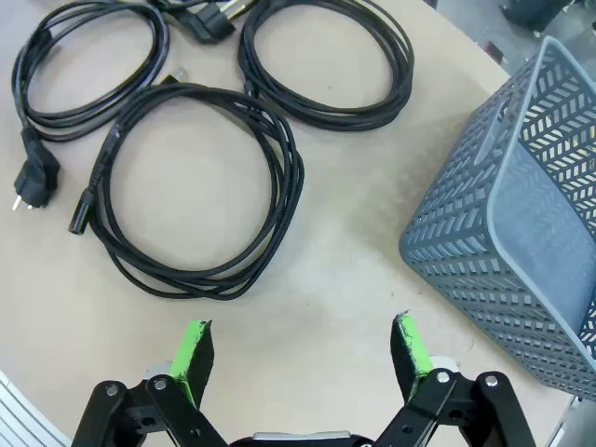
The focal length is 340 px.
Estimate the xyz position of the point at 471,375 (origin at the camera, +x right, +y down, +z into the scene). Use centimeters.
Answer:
(16.2, 13.6, 26.5)

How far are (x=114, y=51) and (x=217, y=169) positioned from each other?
0.17 meters

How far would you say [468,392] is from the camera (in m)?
0.09

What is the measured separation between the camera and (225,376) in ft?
0.77

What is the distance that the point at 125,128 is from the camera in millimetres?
233

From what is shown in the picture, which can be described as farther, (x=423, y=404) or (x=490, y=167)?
(x=490, y=167)

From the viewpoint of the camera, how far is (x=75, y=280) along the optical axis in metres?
0.22

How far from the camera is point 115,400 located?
7.8 cm

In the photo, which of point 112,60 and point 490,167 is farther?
point 112,60

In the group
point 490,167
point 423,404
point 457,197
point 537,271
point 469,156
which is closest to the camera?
point 423,404

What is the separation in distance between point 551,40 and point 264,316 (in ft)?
1.08

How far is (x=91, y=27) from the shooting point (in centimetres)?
25.5

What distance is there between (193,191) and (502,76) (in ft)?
1.23

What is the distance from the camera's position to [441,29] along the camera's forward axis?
32.3 centimetres

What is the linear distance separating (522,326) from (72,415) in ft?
1.18

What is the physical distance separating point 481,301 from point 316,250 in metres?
0.13

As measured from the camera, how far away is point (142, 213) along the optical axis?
24.1 centimetres

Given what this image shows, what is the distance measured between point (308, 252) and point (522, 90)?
0.20m

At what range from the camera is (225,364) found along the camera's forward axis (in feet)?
0.77

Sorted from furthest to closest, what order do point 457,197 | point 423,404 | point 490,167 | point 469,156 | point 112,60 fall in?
point 112,60 > point 469,156 > point 457,197 > point 490,167 > point 423,404

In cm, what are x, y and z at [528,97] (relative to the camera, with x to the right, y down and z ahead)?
(14.7, -8.5, 16.8)

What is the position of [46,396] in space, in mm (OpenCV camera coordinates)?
(-215, 142, 202)
